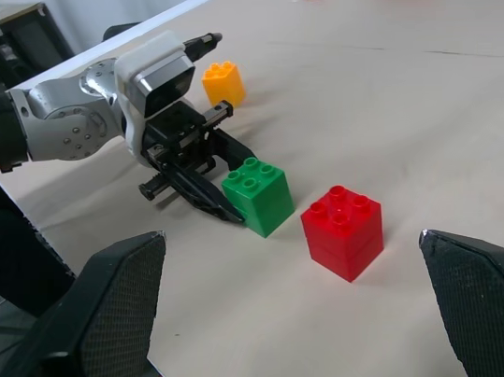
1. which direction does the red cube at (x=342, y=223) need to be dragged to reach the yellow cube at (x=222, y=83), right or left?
Left
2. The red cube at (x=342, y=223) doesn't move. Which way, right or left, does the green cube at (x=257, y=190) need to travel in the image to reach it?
Right
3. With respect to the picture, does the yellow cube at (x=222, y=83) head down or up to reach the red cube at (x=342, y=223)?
Down
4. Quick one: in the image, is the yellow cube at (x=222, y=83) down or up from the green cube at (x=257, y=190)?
Up
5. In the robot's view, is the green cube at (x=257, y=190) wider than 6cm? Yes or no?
No
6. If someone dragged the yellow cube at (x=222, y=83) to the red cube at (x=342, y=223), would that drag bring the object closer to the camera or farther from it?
Closer
